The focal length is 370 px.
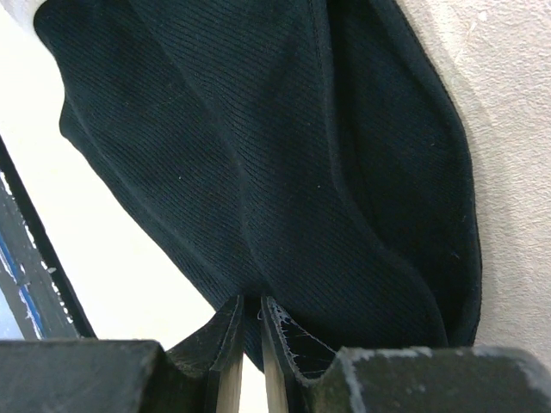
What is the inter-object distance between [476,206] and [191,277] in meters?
0.114

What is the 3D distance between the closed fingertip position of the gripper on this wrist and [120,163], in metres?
0.083

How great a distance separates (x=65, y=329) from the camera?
0.945 feet

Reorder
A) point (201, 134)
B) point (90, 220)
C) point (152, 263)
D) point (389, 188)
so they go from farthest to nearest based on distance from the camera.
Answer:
point (90, 220) → point (152, 263) → point (201, 134) → point (389, 188)

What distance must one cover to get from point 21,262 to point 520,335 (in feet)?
1.128

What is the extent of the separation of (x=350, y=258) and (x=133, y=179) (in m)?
0.099

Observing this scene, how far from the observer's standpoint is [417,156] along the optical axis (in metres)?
0.105

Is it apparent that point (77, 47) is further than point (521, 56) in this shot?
Yes

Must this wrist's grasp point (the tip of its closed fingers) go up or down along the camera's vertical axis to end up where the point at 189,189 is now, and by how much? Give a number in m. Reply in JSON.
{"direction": "up", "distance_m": 0.045}

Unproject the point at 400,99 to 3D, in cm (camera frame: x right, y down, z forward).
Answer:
(3.4, -2.9, 10.4)

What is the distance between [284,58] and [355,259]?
65 millimetres

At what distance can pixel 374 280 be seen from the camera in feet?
0.381

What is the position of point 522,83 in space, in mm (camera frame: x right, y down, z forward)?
(57, -29, 89)

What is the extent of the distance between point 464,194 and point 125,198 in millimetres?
141

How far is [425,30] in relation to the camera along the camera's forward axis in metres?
0.097

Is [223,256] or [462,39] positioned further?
[223,256]

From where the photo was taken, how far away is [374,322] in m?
0.119

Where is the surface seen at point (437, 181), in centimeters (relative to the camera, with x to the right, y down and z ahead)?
(4.4, -0.7, 10.4)

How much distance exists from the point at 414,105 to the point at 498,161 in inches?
0.99

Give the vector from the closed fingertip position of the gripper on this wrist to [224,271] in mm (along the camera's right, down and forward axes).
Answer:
(-11, -12, 5)

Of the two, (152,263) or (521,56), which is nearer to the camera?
(521,56)

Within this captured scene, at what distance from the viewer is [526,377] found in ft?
0.105

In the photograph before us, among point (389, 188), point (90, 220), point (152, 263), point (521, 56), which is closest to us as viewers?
point (521, 56)

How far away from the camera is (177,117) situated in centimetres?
14.5

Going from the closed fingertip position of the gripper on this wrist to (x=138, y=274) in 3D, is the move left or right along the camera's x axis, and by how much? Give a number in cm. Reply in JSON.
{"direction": "left", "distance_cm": 6.9}

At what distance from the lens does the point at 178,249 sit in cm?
16.4

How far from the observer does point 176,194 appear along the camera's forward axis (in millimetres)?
152
